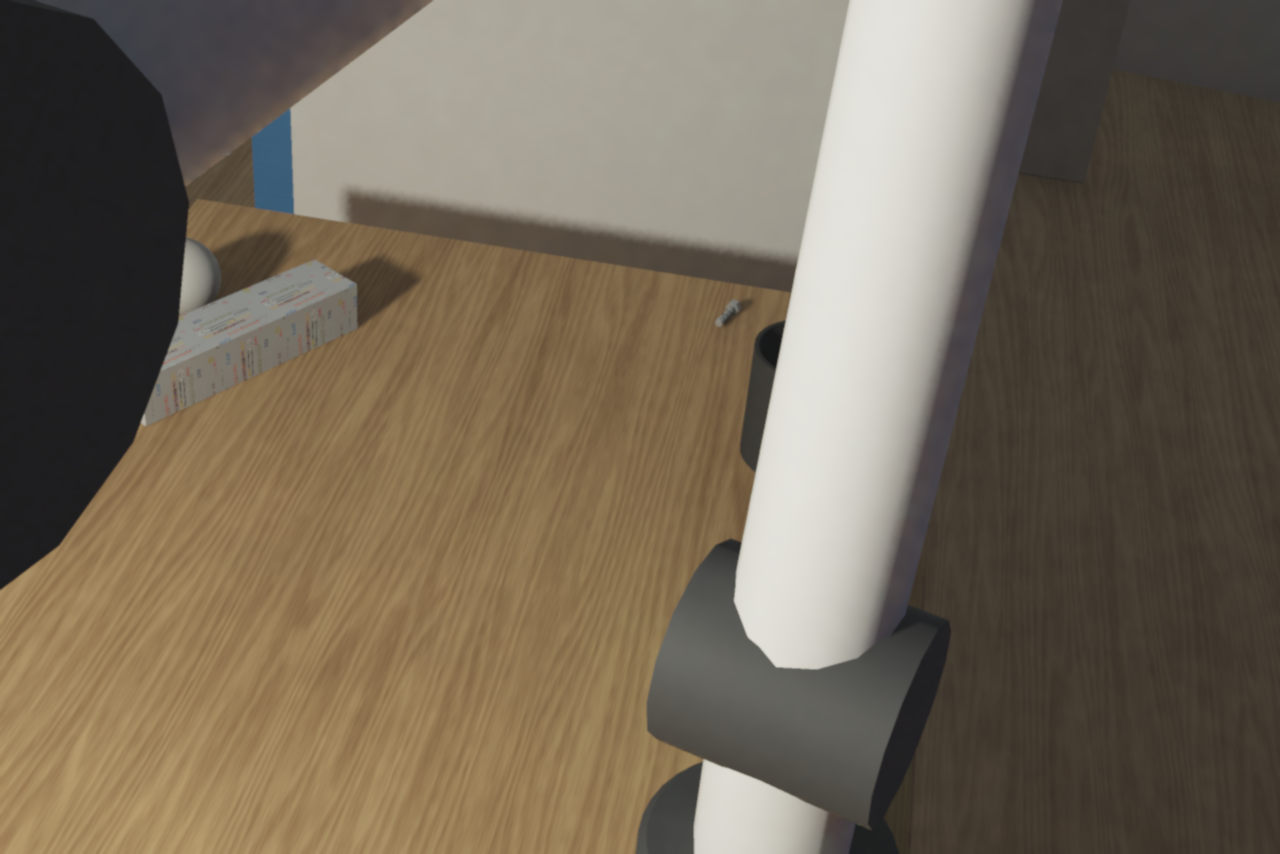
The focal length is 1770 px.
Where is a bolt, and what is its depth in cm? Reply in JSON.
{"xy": [729, 311], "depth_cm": 132.5}
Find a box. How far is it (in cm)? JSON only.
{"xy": [252, 334], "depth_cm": 119.6}
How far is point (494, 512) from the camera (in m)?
1.116
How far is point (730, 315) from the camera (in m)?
1.325
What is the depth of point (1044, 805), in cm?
179.2
